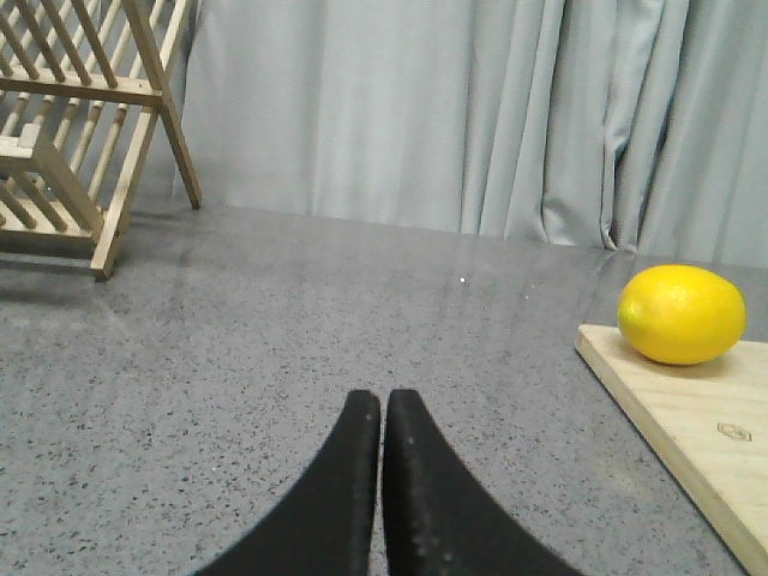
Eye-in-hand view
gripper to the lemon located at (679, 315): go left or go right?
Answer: Right for the lemon located at (679, 315).
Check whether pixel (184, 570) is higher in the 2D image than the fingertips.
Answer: No.
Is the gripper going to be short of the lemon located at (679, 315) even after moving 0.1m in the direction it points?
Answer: Yes
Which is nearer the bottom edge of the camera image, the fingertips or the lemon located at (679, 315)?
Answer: The fingertips are nearer the bottom of the camera image than the lemon located at (679, 315).
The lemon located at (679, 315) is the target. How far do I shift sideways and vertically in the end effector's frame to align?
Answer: It's 0.185m to the right and 0.086m down.
